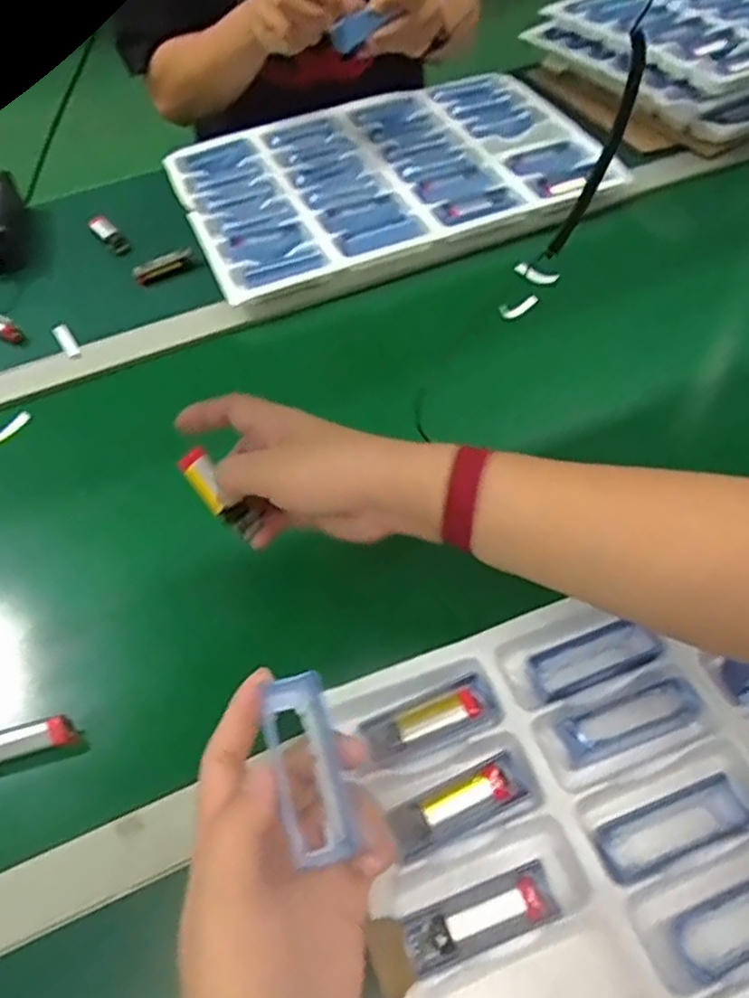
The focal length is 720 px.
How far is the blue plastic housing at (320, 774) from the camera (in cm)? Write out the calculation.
Endpoints: (283, 677), (330, 866)
Physical size ≈ 8.7 cm
Size in the image = sqrt((330 - 283)^2 + (866 - 677)^2) = 195 px
Depth = focal length * physical size / size in the image = 720 * 8.7 / 195 = 32.1 cm
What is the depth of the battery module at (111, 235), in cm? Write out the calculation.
Endpoints: (92, 218), (127, 253)
Physical size ≈ 5.4 cm
Size in the image = sqrt((127 - 92)^2 + (253 - 218)^2) = 49 px
Depth = focal length * physical size / size in the image = 720 * 5.4 / 49 = 79.3 cm
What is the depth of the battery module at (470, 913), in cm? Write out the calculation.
Endpoints: (409, 951), (549, 888)
Physical size ≈ 7.7 cm
Size in the image = sqrt((549 - 409)^2 + (951 - 888)^2) = 154 px
Depth = focal length * physical size / size in the image = 720 * 7.7 / 154 = 36.0 cm
